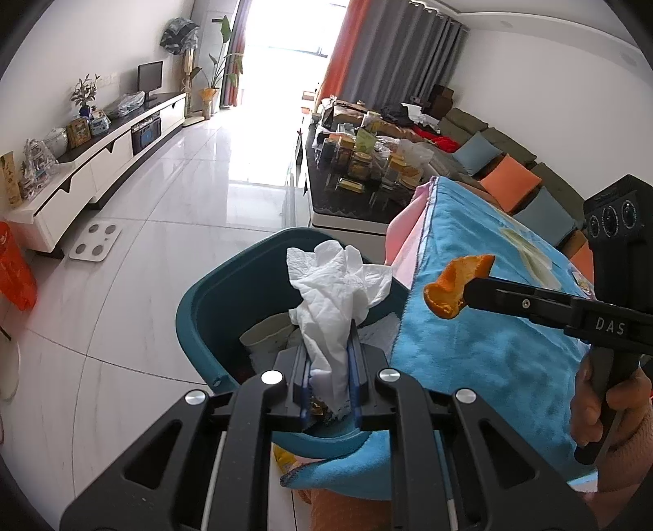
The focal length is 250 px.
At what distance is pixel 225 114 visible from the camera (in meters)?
2.544

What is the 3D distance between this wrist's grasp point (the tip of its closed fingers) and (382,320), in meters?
0.145

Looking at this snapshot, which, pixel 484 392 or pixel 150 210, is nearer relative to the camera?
pixel 484 392

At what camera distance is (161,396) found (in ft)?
1.923

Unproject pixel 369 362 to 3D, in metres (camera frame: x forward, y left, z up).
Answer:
(0.087, -0.015, -0.037)

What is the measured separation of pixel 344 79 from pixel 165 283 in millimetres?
3224

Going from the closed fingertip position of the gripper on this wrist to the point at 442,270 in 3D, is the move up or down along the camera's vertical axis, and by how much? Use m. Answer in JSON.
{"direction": "up", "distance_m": 0.029}

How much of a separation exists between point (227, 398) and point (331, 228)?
2.545ft

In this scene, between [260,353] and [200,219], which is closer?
[260,353]

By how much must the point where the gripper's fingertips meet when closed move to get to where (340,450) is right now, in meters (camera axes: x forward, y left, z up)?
(0.001, -0.007, -0.088)

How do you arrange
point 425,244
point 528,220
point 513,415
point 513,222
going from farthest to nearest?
point 528,220 → point 513,222 → point 425,244 → point 513,415

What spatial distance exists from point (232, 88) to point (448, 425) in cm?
360.5

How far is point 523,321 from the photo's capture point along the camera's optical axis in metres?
0.196

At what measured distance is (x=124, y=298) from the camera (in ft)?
2.478

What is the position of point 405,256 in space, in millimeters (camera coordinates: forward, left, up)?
(448, -139, 14)

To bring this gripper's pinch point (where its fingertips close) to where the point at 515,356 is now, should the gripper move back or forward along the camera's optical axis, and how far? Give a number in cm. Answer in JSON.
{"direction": "forward", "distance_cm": 2.8}

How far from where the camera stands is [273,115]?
2.827 metres

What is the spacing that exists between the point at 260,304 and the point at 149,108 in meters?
2.059

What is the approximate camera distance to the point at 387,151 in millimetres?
1016

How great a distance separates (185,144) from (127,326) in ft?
5.750

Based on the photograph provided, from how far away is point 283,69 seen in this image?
274.3 centimetres

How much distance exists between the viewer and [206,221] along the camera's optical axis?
1.194 m

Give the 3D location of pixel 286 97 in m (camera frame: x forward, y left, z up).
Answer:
(3.086, 0.632, 2.461)

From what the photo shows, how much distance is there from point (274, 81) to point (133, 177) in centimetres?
263.8

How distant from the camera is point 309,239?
0.919 ft

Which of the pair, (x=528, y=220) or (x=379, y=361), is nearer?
(x=379, y=361)

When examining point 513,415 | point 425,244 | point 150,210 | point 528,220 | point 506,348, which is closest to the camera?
point 513,415
